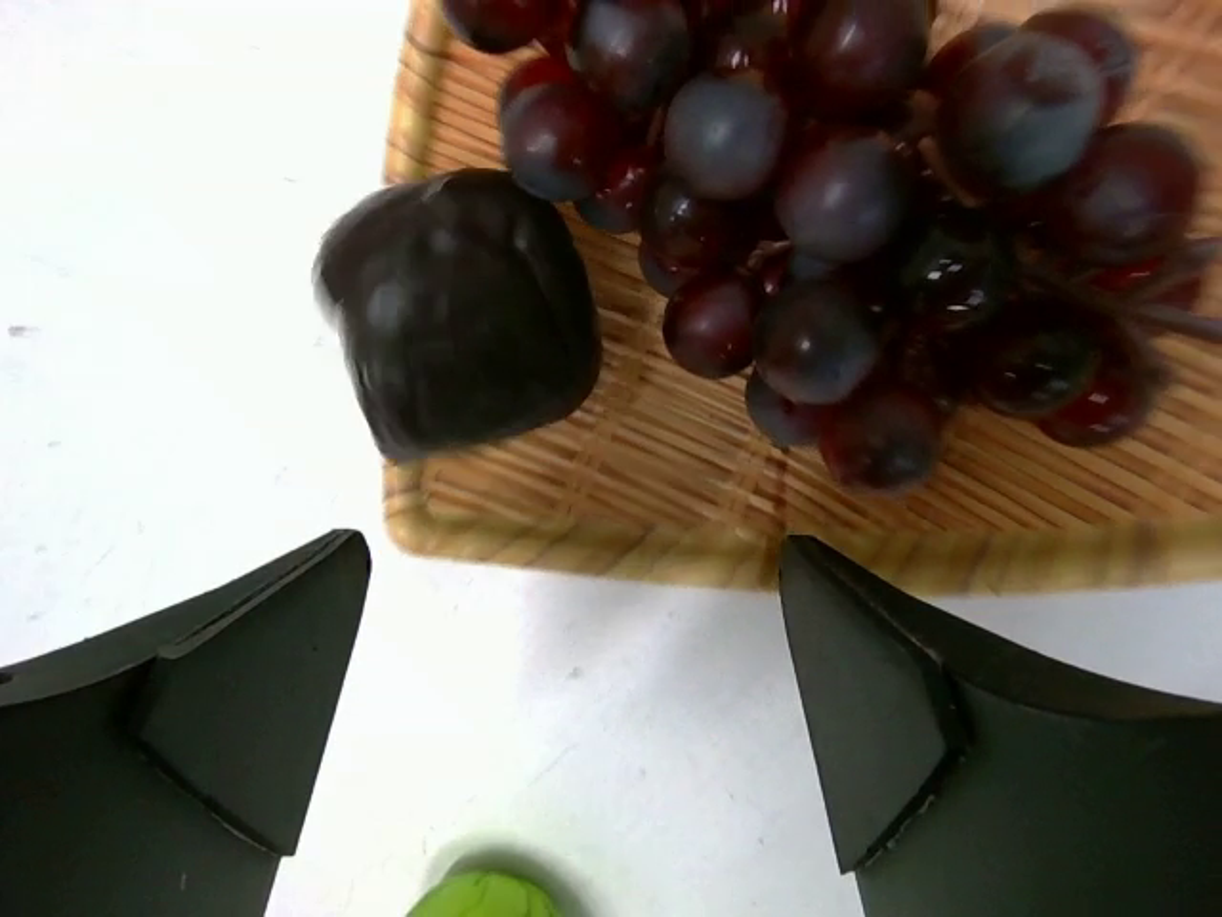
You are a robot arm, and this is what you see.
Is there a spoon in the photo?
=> No, there is no spoon in view.
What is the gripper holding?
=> The gripper isn't holding anything; its jaws are open and empty.
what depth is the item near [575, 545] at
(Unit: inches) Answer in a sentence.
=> The item near [575, 545] has a depth from the camera of 7.4in.
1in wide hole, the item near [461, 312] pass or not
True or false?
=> False.
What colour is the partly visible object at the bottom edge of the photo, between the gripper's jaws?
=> It is bright green.
